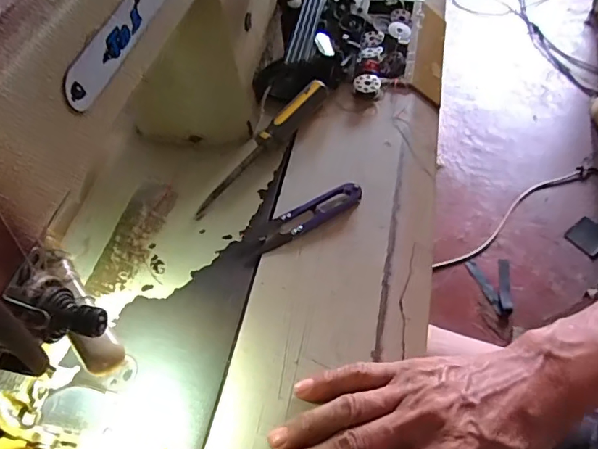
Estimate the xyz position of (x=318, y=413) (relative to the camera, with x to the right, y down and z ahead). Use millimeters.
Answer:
(11, 107, 277)

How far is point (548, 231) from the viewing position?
4.184ft

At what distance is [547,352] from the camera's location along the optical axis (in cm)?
29.1

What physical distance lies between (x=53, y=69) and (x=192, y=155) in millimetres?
244

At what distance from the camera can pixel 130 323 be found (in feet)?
1.121

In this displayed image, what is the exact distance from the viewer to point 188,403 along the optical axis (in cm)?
30.6

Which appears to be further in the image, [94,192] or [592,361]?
[94,192]

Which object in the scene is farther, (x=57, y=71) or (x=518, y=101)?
(x=518, y=101)

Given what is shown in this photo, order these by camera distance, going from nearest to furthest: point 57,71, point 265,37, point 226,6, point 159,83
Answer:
point 57,71 → point 226,6 → point 159,83 → point 265,37

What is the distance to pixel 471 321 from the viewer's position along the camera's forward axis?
112.4cm

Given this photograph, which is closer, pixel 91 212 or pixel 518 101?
pixel 91 212

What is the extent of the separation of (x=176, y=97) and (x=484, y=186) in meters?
1.163

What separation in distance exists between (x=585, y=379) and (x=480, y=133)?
133.1 cm

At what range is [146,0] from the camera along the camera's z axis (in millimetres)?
248

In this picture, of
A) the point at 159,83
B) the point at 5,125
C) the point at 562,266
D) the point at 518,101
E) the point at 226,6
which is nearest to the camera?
the point at 5,125

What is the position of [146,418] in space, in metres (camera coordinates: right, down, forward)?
(-0.094, 0.119, 0.301)

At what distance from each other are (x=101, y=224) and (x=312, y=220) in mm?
171

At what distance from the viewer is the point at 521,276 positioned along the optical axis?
3.813 ft

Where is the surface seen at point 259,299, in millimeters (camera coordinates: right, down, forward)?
(-28, 53, 347)

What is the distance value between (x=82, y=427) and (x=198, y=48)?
0.274 m

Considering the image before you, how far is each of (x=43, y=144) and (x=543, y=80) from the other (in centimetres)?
173.3

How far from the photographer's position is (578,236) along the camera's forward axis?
4.136 ft

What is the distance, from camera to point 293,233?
373mm
